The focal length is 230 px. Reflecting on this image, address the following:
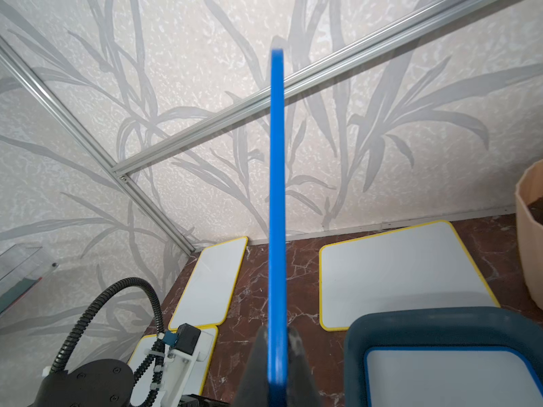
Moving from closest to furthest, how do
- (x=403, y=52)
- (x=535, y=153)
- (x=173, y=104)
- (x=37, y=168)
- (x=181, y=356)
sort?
(x=181, y=356)
(x=403, y=52)
(x=535, y=153)
(x=173, y=104)
(x=37, y=168)

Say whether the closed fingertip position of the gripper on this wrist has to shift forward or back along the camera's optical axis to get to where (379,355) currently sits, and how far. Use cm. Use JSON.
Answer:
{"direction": "forward", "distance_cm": 29.5}

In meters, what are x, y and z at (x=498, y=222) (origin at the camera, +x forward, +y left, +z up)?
(0.456, -0.460, -0.036)

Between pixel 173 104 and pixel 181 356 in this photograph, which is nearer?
pixel 181 356

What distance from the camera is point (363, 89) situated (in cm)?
43.6

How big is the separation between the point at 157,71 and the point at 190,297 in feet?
1.961

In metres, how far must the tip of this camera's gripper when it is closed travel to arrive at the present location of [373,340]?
0.387

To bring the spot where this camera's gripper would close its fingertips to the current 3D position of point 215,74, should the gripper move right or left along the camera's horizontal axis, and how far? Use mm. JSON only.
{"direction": "left", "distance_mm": 124}

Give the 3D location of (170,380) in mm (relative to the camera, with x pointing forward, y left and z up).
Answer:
(283, 124, -203)

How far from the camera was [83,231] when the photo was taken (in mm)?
695

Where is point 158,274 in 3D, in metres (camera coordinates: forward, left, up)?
(0.863, 0.422, -0.250)

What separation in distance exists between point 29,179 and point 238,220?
0.568 m

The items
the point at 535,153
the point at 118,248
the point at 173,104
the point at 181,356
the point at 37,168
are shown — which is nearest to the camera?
the point at 181,356

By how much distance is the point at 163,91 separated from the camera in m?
0.564

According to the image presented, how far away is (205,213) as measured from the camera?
2.688 feet

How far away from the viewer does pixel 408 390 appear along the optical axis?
1.109ft

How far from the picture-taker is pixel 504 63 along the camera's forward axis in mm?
357

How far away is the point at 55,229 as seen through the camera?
0.645 meters

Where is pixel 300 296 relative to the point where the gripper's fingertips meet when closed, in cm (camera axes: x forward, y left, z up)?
(45.8, -6.8, -16.0)

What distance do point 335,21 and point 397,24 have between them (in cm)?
9.9

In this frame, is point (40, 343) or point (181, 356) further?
point (40, 343)

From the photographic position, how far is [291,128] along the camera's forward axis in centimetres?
52.8

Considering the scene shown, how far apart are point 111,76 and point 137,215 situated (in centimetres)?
43.0

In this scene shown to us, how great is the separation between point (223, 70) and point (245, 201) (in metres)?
0.350

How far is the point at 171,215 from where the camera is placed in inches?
34.77

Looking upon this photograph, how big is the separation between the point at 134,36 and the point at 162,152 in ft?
0.812

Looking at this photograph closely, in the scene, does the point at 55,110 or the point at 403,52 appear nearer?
the point at 403,52
